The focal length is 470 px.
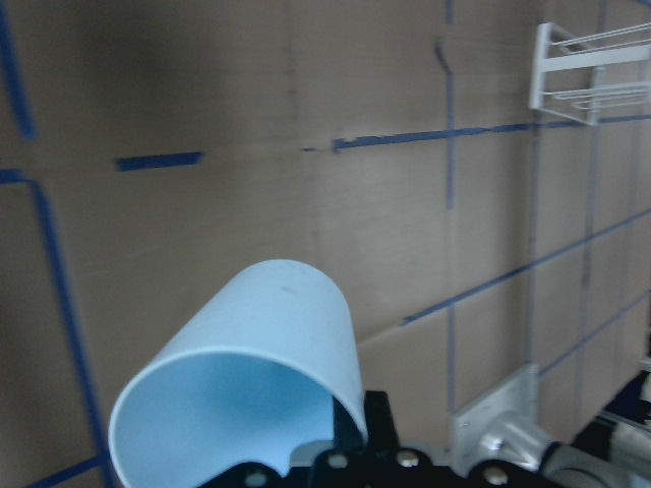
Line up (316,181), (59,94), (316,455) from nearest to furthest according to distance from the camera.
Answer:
(316,455)
(59,94)
(316,181)

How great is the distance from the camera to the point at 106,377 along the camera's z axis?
1.269 feet

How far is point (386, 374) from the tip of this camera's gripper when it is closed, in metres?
0.48

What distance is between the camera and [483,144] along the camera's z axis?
2.253 ft

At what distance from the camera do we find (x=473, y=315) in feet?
2.44

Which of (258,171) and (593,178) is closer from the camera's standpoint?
(258,171)

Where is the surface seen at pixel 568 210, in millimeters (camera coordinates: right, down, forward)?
(459, -63, 906)

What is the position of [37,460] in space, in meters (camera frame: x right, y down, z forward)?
(-0.227, 0.168, 0.363)

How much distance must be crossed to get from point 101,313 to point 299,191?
0.708 ft

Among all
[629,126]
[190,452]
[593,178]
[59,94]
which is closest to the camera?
[190,452]

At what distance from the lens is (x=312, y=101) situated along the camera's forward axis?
1.561 feet

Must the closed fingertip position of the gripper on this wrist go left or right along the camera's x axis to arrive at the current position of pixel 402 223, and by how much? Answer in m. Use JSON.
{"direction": "right", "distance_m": 0.080}

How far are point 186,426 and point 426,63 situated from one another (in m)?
0.53

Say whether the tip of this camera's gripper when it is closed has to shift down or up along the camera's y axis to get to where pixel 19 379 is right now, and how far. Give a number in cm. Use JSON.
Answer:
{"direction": "down", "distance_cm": 4.2}

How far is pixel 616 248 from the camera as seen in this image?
111.3 cm

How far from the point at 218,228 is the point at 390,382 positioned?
338mm

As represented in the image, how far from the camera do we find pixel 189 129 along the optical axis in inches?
15.68

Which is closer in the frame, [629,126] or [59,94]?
[59,94]

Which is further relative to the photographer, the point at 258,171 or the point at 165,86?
the point at 258,171

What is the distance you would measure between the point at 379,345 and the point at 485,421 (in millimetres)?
323

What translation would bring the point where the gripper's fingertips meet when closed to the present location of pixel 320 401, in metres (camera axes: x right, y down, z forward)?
(-0.015, 0.004, 0.026)

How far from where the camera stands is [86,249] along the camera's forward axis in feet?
1.19

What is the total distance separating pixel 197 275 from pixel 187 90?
0.522 ft

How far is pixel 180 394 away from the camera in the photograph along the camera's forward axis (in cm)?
16.8

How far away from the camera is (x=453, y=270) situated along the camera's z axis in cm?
68.7

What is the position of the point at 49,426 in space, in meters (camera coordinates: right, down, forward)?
(-0.218, 0.143, 0.365)

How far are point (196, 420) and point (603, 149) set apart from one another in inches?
41.05
